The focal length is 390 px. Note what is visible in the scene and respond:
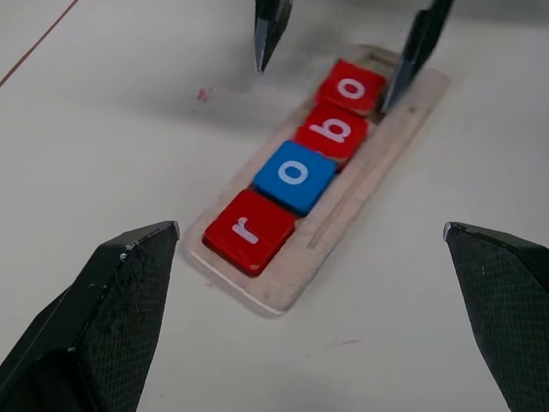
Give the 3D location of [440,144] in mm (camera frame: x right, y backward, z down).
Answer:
(87, -204, -32)

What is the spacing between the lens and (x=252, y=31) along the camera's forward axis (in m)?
0.251

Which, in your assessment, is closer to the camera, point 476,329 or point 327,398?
point 476,329

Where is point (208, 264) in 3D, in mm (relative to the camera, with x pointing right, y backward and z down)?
(-30, -175, 26)

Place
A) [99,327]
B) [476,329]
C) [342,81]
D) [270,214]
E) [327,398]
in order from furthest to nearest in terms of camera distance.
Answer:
[342,81], [270,214], [327,398], [476,329], [99,327]

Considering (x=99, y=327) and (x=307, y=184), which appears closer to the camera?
(x=99, y=327)

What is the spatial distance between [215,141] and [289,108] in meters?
0.046

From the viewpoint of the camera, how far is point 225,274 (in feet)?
0.565

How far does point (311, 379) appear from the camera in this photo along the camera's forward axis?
0.152 meters

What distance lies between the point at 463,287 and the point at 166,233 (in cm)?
7.3

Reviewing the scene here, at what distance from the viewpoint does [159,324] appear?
0.087 meters

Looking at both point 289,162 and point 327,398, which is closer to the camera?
point 327,398

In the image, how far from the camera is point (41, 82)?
23.7 cm

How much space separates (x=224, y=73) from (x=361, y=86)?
0.268ft

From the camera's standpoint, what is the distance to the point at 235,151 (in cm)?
20.6

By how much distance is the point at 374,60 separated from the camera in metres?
0.236

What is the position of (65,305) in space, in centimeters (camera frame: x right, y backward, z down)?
(-3.4, -6.3, 1.6)

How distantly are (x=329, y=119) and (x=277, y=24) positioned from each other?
62mm

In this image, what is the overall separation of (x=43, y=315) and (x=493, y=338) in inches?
3.43

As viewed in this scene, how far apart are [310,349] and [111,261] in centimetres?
10.8

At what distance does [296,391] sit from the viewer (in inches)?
5.89

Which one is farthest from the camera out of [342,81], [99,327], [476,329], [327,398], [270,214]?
[342,81]

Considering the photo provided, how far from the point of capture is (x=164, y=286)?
9.0 centimetres
